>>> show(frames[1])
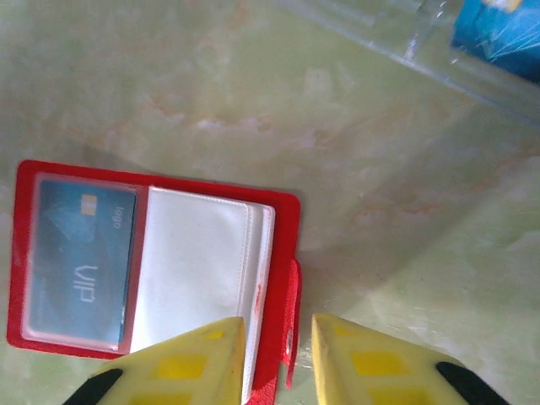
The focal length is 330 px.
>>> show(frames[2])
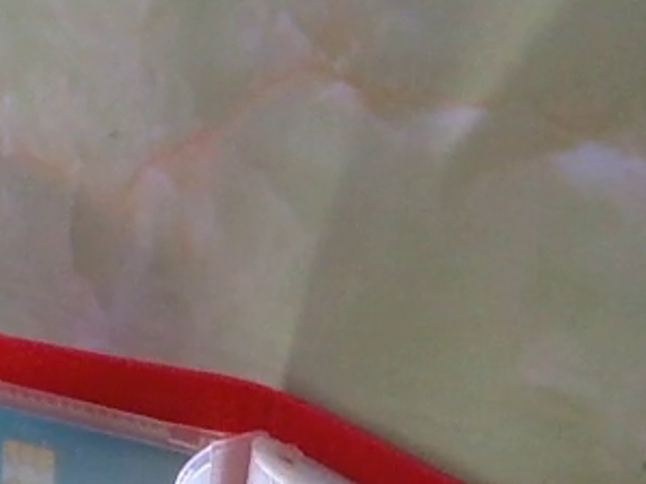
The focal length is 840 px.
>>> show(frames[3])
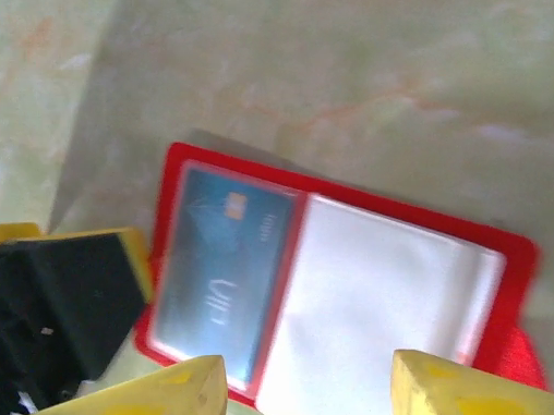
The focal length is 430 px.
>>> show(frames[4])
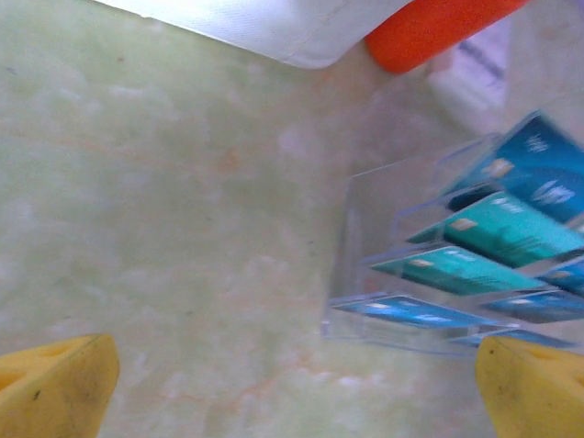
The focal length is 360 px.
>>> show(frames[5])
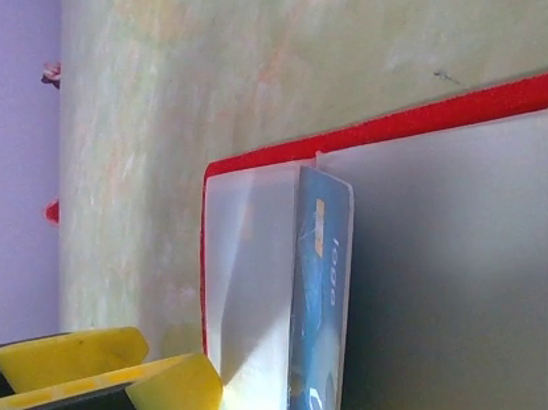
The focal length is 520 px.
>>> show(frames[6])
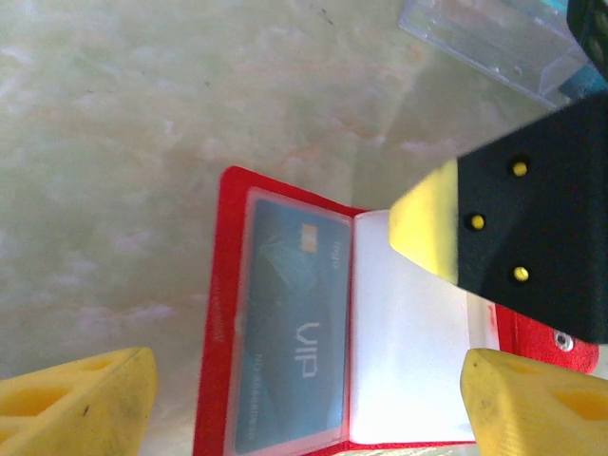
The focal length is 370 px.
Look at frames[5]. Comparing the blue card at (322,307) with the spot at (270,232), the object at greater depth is the spot at (270,232).
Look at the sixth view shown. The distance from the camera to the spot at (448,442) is 164 mm.
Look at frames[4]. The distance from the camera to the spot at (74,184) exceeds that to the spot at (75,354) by 79 mm.
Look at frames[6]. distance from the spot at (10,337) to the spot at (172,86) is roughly 122 mm
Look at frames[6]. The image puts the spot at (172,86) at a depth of 173 mm.
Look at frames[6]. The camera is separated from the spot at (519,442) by 71 mm.
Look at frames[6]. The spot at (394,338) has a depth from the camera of 158 mm.
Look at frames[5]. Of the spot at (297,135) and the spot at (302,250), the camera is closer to the spot at (302,250).
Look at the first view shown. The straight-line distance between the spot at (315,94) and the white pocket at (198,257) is 99 mm.
